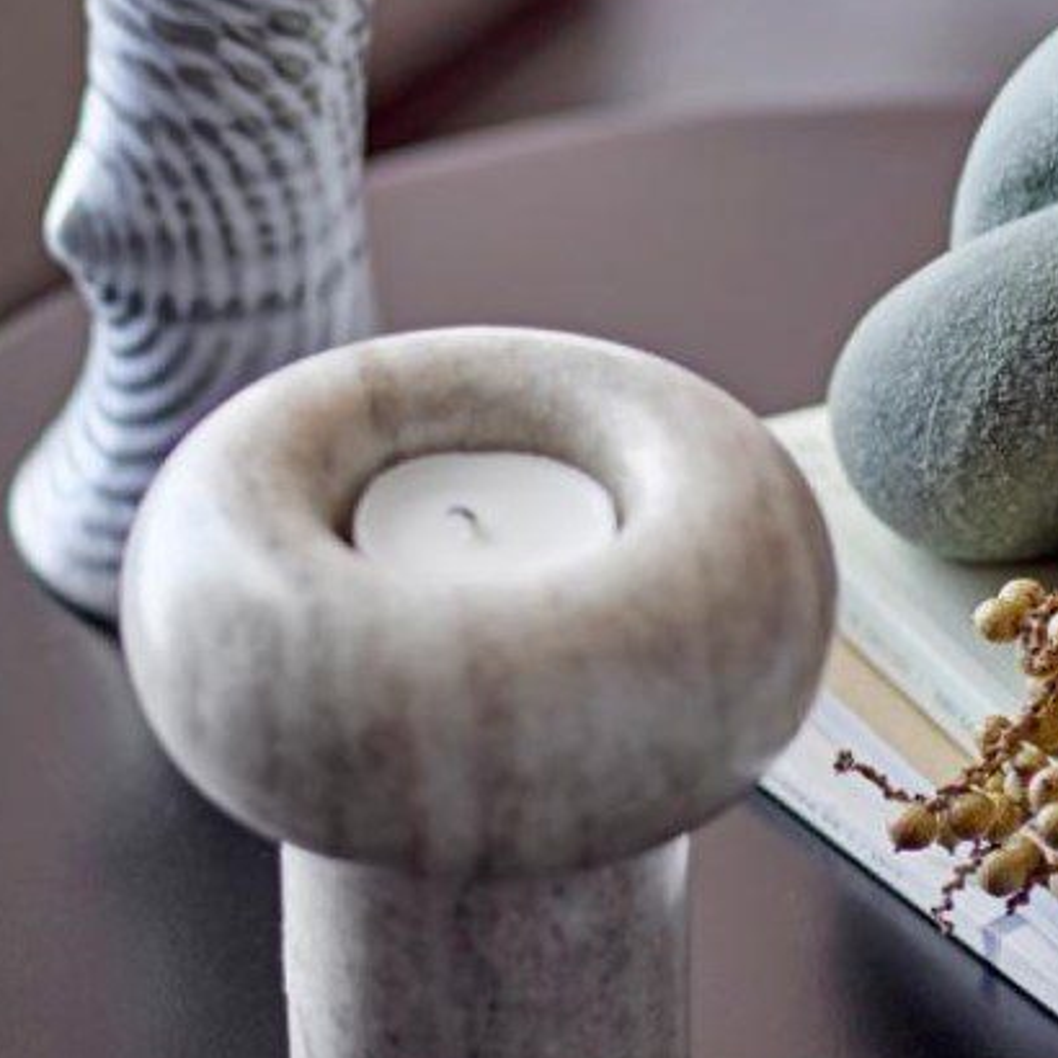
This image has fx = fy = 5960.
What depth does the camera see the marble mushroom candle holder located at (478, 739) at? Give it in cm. 81.7 centimetres
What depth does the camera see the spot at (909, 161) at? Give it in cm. 117.7 centimetres
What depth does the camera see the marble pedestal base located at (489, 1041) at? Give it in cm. 87.4 centimetres
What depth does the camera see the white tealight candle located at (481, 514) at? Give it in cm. 84.9 centimetres
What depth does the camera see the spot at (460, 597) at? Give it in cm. 81.8 centimetres
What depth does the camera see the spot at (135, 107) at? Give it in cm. 101.7 centimetres
